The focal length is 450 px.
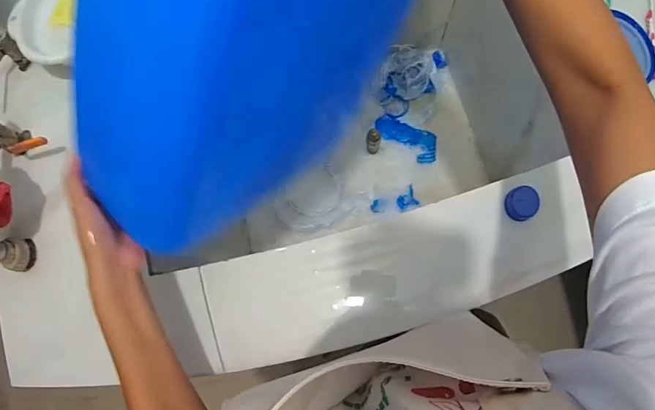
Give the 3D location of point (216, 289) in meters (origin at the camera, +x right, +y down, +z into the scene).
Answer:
(-0.125, 0.098, 0.499)

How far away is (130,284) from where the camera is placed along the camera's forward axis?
0.379m

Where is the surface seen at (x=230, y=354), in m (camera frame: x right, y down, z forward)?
(-0.107, 0.173, 0.487)

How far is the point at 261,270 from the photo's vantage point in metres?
0.496

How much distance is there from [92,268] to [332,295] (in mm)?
248

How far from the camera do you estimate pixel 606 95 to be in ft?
0.762

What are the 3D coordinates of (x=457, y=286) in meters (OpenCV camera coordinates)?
(0.144, 0.093, 0.483)

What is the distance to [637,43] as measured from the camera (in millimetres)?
507

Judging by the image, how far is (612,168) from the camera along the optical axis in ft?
0.693

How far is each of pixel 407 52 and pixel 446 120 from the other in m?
0.170

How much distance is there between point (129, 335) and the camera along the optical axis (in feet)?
1.202

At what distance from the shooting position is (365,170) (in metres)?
0.915

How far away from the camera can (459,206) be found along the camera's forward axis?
1.634 ft

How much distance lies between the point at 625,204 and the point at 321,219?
72.8cm

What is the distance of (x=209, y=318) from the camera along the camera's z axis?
0.495m
